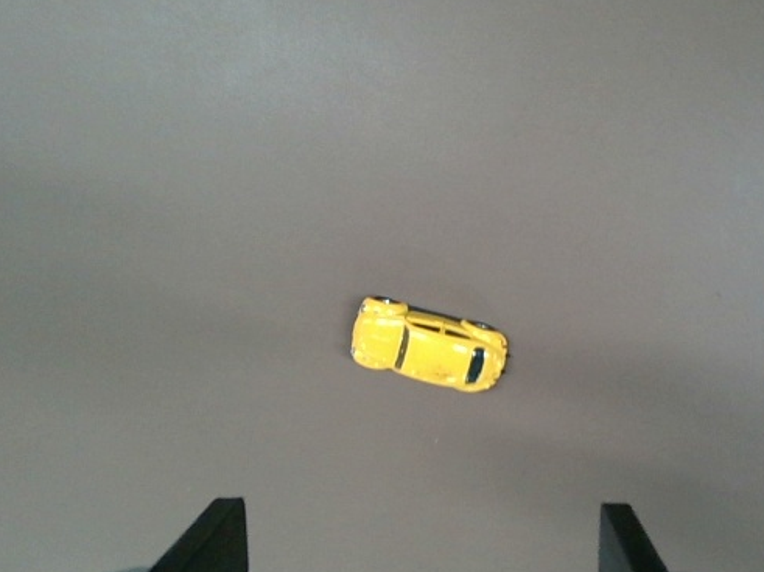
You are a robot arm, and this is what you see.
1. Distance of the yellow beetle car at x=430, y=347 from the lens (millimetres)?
395 millimetres.
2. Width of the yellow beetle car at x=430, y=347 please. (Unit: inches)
1.8 inches.
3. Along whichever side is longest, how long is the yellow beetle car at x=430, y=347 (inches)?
4.1 inches.
